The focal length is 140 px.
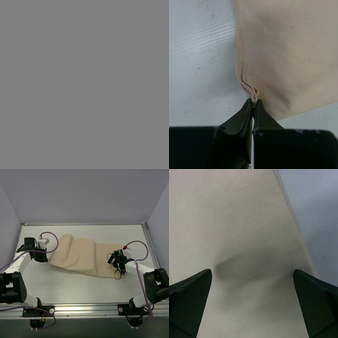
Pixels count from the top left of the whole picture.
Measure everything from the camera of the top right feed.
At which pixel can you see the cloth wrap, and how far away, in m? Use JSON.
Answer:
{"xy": [300, 52], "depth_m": 0.198}

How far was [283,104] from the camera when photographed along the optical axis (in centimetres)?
21.5

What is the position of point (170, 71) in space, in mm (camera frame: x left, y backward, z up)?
(120, -204, 18)

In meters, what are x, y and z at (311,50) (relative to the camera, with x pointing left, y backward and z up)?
(-0.085, -0.199, 0.050)

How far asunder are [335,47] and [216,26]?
0.580 feet

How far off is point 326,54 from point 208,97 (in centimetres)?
19.3

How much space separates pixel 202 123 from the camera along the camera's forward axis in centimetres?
23.1

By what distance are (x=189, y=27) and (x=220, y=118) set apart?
144 mm

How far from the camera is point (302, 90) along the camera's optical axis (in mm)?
212

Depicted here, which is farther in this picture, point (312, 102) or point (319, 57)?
point (312, 102)

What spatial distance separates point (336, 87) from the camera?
0.23m

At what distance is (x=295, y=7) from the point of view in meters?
0.18

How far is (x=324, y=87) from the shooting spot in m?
0.22

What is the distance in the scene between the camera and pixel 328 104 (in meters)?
0.24

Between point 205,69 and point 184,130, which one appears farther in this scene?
point 205,69

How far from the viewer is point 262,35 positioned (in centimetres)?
18.8

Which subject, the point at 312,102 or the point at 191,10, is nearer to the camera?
the point at 191,10

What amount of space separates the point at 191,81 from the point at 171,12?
0.10m
